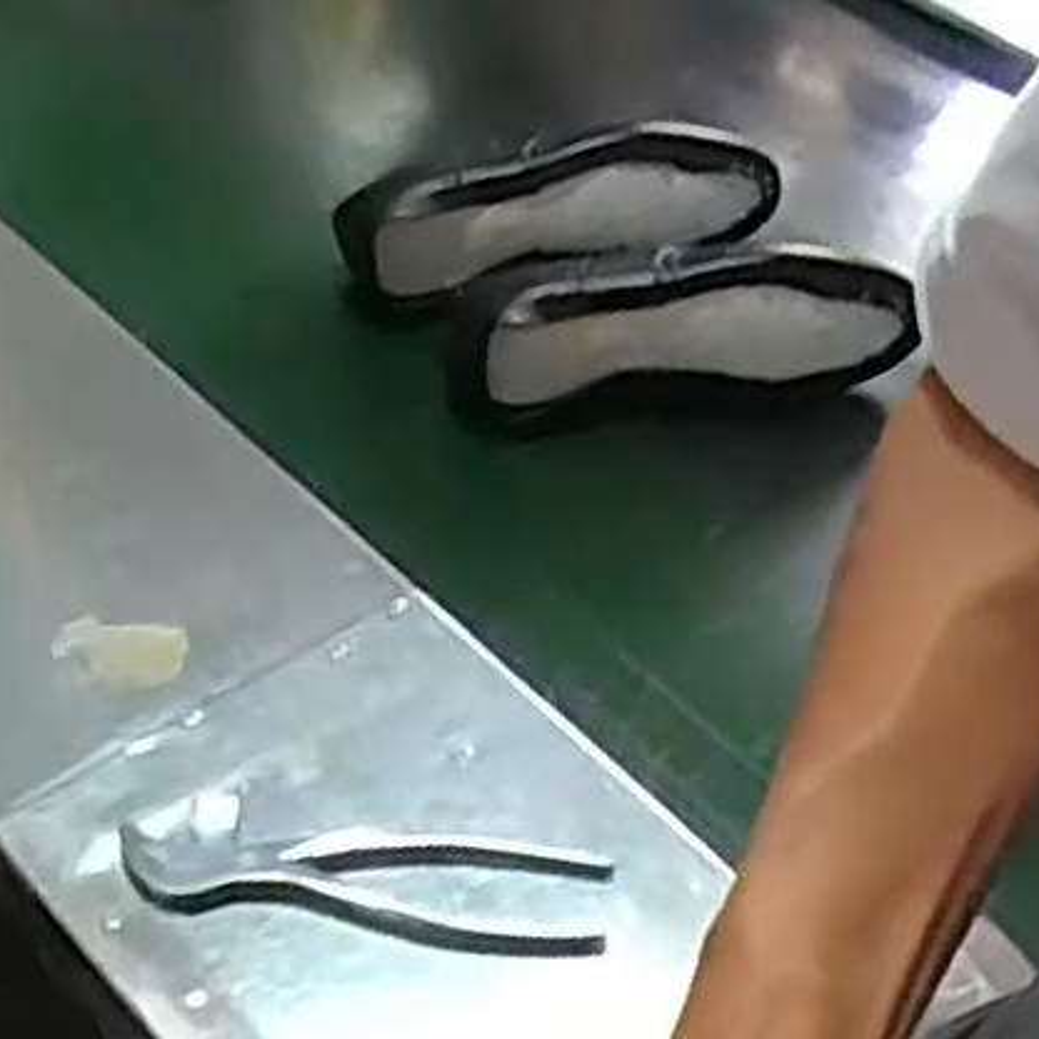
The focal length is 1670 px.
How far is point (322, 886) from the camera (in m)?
0.67
